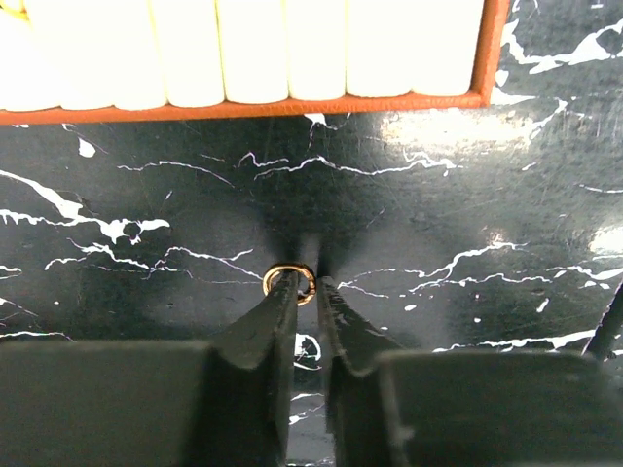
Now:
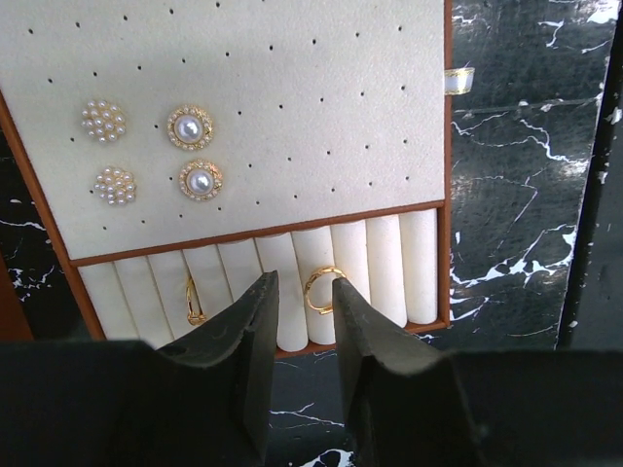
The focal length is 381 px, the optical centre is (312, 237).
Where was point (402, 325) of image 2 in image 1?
[399, 89]
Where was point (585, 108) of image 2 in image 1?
out of view
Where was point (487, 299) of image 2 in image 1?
[562, 105]
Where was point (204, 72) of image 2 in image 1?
out of view
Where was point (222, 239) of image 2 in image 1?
out of view
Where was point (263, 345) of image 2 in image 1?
on the gripper
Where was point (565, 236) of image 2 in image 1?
out of view
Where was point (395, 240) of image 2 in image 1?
out of view
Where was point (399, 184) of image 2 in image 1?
out of view
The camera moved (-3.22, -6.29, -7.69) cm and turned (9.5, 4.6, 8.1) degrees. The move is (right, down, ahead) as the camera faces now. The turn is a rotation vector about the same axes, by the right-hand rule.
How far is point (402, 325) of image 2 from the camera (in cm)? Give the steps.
Same point in image 1: (399, 89)
Lens distortion: small
With the camera's turn undone = (399, 89) rotated by (-9.5, -4.6, -8.1) degrees = (348, 151)
Parallax in y = 151 − 325 = -174 px
Pixels from centre = 151 − 237 = -86 px
Depth = (focal length × move down − pixels from centre × move ahead) ÷ parallax = (381 × (-6.29) − (-86) × (-7.69)) ÷ (-174) = (-2396.49 − 661.34) ÷ (-174) = -3057.83 ÷ (-174) = 17.6 cm
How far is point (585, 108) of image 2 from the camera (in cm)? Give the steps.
Same point in image 1: out of view, so can't triangulate
Estimated depth ≈ 16.8 cm
